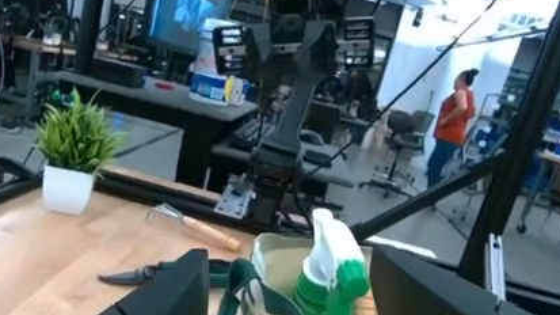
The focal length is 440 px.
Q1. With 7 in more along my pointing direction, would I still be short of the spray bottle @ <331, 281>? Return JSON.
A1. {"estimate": false}

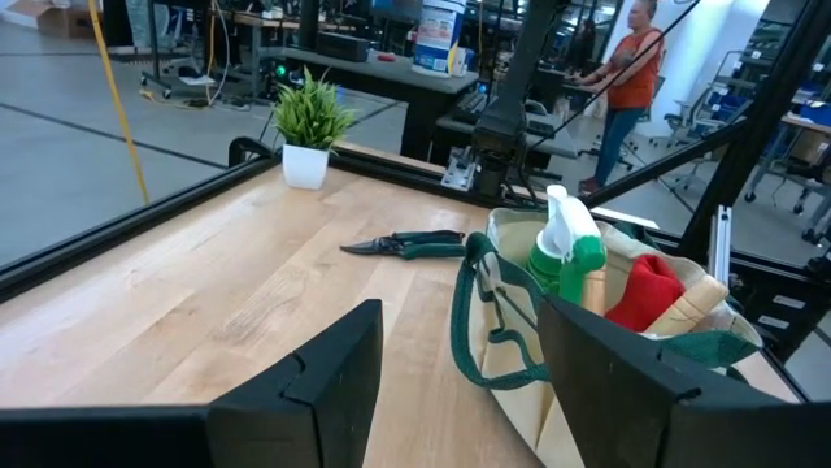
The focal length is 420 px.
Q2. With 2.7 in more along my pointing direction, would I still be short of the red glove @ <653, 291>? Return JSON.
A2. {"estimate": true}

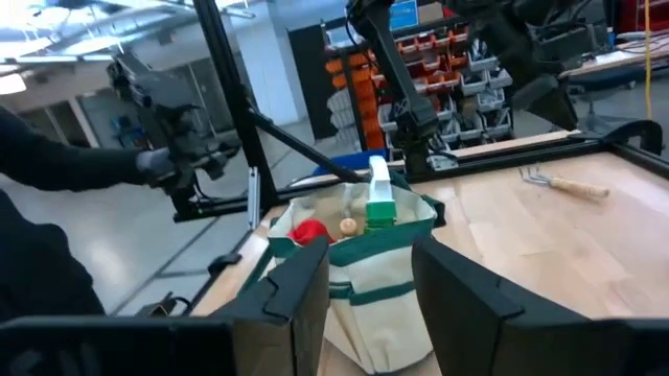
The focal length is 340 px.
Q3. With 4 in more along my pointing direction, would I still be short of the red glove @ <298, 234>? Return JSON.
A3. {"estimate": true}

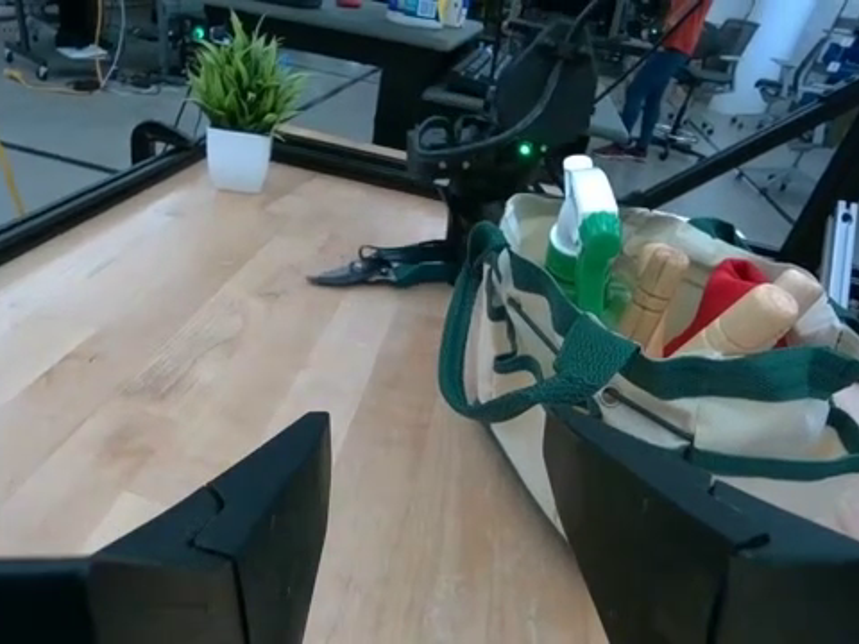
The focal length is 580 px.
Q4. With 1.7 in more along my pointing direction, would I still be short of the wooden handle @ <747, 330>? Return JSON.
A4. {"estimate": true}

